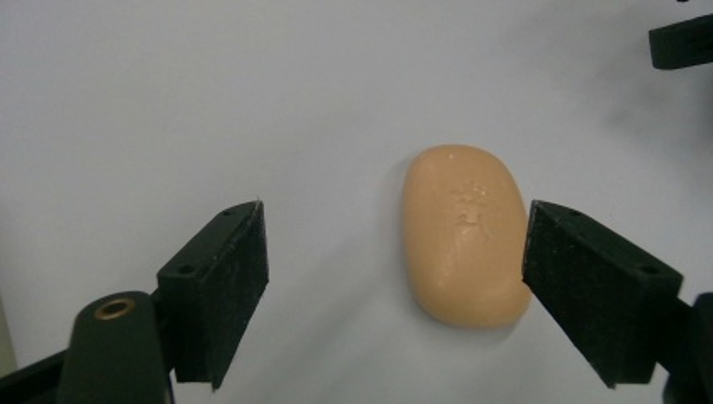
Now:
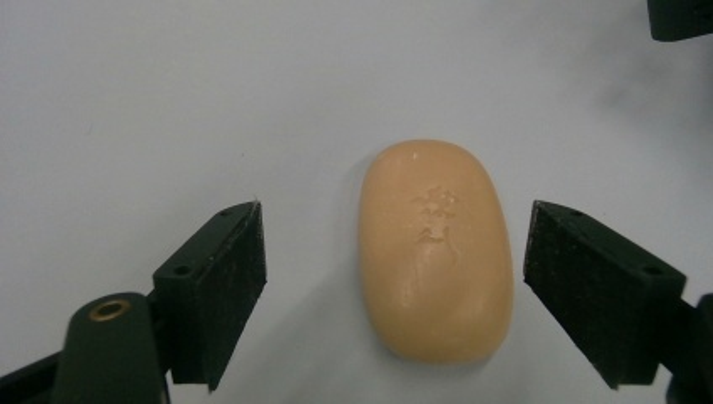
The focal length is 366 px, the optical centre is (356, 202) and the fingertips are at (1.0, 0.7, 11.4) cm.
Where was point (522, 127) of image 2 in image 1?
[538, 139]
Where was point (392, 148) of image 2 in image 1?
[431, 150]
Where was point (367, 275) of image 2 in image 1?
[411, 249]
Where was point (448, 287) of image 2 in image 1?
[481, 261]
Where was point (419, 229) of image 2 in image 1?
[456, 214]
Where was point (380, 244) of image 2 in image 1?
[423, 225]
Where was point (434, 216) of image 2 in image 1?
[469, 205]
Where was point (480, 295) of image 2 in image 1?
[508, 269]
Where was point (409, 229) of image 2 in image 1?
[448, 214]
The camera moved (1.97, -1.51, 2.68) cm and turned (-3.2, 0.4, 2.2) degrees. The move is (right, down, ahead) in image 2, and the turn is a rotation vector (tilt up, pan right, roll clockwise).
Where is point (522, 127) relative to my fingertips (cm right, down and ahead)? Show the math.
In image 1: (538, 139)
Lens distortion: small
Without the rotation = (538, 139) rotated by (3.2, -0.4, -2.2) degrees = (534, 111)
Parallax in y = 111 - 127 = -16 px
Pixels from centre = 111 - 202 = -91 px
Depth = (focal length * move down - pixels from centre * move ahead) / parallax = (366 * (-1.51) - (-91) * 2.68) / (-16) = (-552.66 - (-243.88)) / (-16) = -308.78 / (-16) = 19.3 cm
Right of the camera = (x - centre x) * depth / focal length = (522 - 356) * 19.3 / 366 = 8.8 cm
Down from the camera = (y - centre y) * depth / focal length = (127 - 202) * 19.3 / 366 = -4.0 cm
Offset = (right, down, depth) - fingertips = (8.8, -4.0, 19.3) - (1.0, 0.7, 11.4) = (7.8, -4.7, 7.9) cm
Would closing now pinch that exact spot? no
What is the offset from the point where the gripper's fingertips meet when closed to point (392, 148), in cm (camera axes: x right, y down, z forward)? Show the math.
In image 1: (431, 150)
Lens distortion: small
Without the rotation = (431, 150) rotated by (3.2, -0.4, -2.2) degrees = (427, 126)
Parallax in x = 427 - 392 = 35 px
Pixels from centre = 427 - 356 = 71 px
Depth = (focal length * move right - pixels from centre * move ahead) / parallax = (366 * 1.97 - 71 * 2.68) / 35 = (721.02 - 190.28) / 35 = 530.74 / 35 = 15.2 cm
Right of the camera = (x - centre x) * depth / focal length = (392 - 356) * 15.2 / 366 = 1.5 cm
Down from the camera = (y - centre y) * depth / focal length = (148 - 202) * 15.2 / 366 = -2.2 cm
Offset = (right, down, depth) - fingertips = (1.5, -2.2, 15.2) - (1.0, 0.7, 11.4) = (0.5, -2.9, 3.8) cm
Would closing now pinch that exact spot? no
